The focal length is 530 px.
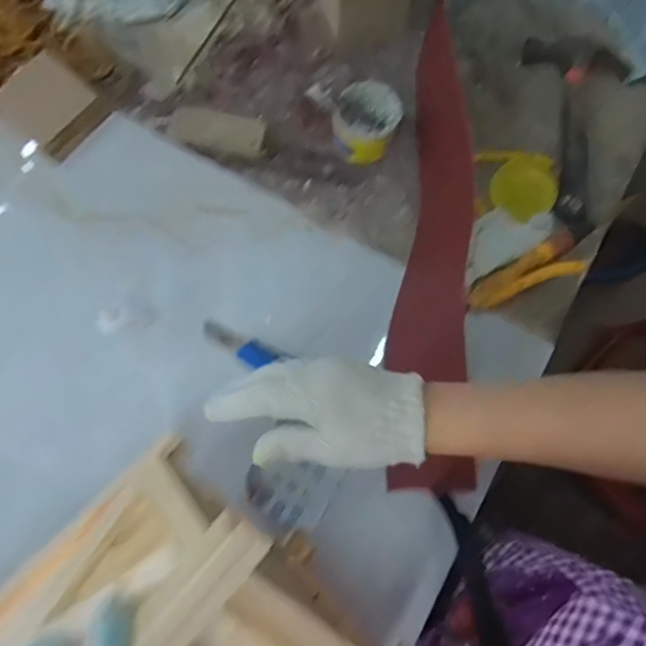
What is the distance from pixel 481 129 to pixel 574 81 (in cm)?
12.8

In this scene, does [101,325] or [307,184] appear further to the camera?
[307,184]

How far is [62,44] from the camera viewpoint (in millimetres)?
687

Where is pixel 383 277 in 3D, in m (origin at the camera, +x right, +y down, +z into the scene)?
(0.071, -0.054, 0.622)

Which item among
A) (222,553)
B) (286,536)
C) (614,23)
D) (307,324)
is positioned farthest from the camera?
(614,23)

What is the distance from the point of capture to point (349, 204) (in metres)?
0.672

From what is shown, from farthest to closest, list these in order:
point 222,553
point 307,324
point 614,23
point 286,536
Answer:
1. point 614,23
2. point 307,324
3. point 286,536
4. point 222,553

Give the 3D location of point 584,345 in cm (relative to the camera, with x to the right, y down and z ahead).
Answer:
(62.5, 5.4, 127.7)

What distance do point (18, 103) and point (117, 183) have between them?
16.3cm

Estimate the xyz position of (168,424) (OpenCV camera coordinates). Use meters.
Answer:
(-0.168, 0.110, 0.580)

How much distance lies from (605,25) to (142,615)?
2.679 feet

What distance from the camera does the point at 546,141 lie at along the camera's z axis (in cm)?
70.0

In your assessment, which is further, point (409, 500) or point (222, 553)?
point (409, 500)

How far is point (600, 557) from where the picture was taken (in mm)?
1171

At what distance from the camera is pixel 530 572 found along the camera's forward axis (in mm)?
507

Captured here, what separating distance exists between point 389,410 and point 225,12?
0.605 m

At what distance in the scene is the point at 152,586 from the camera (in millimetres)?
305

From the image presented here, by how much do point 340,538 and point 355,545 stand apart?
0.018 metres

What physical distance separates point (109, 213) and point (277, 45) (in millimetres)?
311

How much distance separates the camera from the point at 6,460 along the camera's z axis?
1.856 feet

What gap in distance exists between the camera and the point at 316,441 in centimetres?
37.1

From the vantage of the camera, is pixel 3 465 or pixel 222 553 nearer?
pixel 222 553

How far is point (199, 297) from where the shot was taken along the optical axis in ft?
1.982
